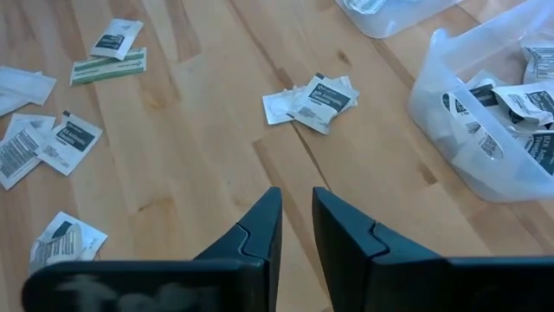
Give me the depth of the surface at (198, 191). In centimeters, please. 26.2 centimeters
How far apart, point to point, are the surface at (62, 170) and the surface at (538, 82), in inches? 18.0 inches
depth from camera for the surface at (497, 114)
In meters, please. 0.240 meters
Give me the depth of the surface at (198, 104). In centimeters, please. 29.6 centimeters
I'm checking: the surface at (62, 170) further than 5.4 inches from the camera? Yep
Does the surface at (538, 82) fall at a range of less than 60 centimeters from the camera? Yep
